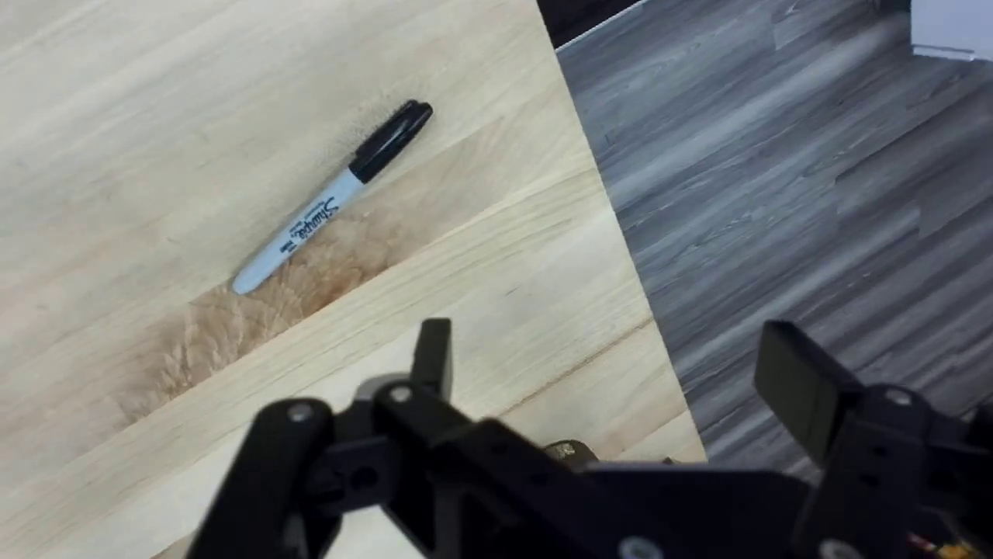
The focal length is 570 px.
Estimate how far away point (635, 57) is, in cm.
129.0
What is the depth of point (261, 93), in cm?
26.4
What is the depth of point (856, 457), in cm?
9.0
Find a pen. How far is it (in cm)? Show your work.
Location: (381, 148)
Edge pixels: (236, 293), (425, 103)
Size in pixels = sqrt((425 - 236)^2 + (293 - 103)^2) = 268 px
Real size: about 13.7 cm
Distance from the camera = focal length * real size / size in pixels = 570 * 13.7 / 268 = 29.1 cm
